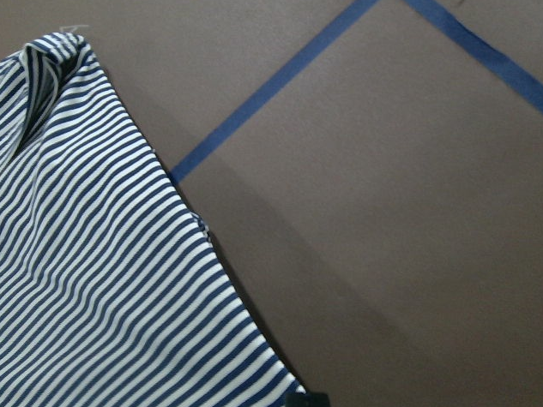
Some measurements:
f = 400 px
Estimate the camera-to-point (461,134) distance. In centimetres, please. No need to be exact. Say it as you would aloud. nineteen centimetres
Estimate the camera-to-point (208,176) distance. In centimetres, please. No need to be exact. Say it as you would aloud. twenty-three centimetres
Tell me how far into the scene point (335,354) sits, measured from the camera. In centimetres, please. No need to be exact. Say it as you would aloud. nineteen centimetres
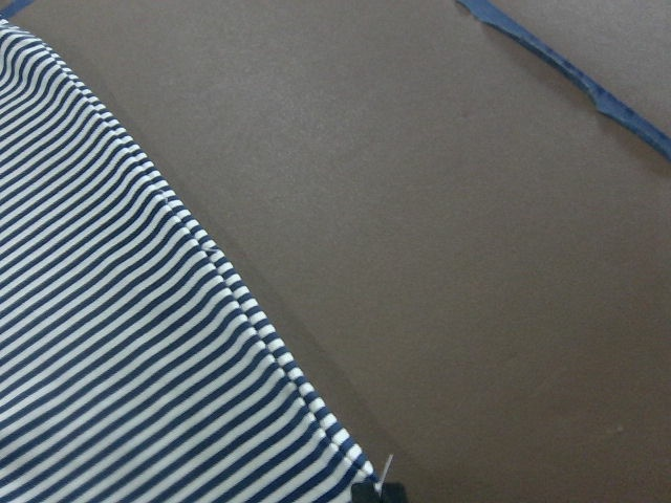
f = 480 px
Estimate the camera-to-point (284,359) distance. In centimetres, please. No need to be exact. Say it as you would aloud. seventeen centimetres
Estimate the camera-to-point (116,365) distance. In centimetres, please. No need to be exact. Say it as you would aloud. eighteen centimetres
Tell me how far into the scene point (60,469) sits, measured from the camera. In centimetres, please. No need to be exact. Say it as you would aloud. seventeen centimetres
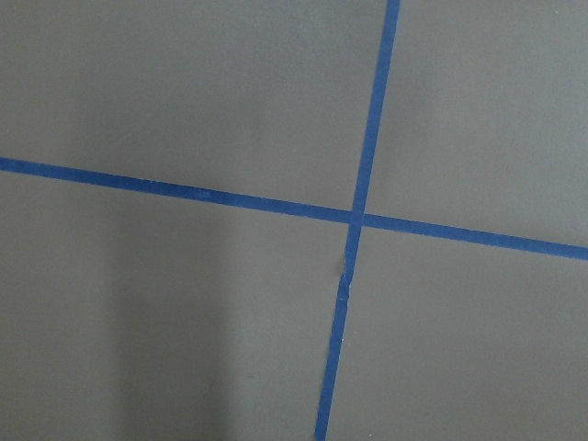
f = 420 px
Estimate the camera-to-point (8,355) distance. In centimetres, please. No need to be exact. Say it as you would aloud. thirty-three centimetres
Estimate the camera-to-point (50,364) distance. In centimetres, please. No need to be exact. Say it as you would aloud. thirty-four centimetres
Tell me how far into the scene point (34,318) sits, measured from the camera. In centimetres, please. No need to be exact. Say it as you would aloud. thirty-three centimetres
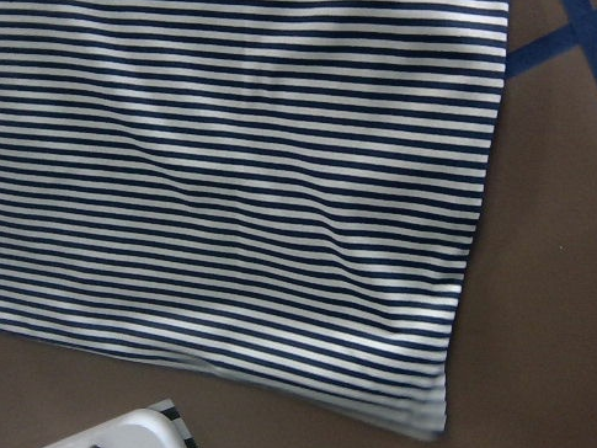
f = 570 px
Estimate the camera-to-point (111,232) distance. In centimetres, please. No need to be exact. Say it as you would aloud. thirty-one centimetres
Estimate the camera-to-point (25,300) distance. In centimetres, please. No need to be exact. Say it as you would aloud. thirty-three centimetres
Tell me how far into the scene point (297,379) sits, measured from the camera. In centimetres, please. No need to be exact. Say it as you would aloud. thirty centimetres
